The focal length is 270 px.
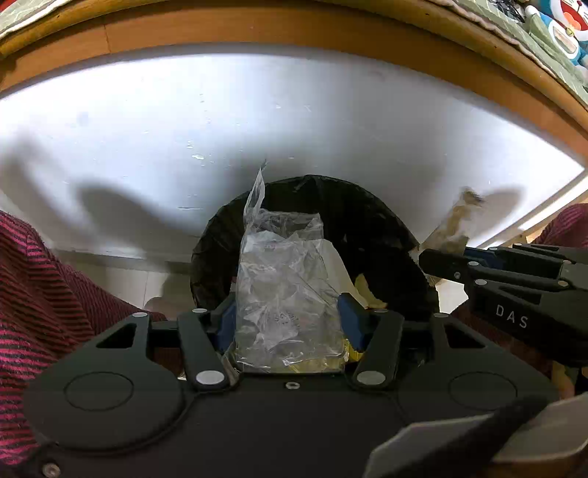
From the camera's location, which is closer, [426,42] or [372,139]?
[426,42]

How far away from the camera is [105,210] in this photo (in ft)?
1.340

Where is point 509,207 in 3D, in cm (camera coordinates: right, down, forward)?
(43.2, -5.0, 41.9)

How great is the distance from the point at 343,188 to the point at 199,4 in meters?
0.285

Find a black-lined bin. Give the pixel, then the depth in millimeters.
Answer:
[382,224], 371 millimeters

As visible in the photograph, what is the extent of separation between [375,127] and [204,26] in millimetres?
204

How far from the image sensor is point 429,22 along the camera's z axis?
0.131 meters

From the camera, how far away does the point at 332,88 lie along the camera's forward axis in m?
0.236

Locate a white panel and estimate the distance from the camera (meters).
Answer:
(257, 121), 0.272 meters

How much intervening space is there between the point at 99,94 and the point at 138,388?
29.2cm

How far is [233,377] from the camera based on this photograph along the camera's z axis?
6.2 centimetres

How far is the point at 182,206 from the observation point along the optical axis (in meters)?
0.409

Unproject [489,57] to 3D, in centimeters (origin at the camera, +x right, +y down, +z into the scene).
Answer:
(15.9, -14.1, 14.3)

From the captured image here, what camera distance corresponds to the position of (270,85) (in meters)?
0.232

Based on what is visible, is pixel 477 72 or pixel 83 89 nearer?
pixel 477 72

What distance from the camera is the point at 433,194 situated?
391 mm

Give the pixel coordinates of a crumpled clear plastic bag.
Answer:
(283, 279)

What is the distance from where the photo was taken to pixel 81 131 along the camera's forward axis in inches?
9.75

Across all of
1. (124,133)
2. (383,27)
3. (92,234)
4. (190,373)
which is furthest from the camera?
(92,234)

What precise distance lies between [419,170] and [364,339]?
0.314 m
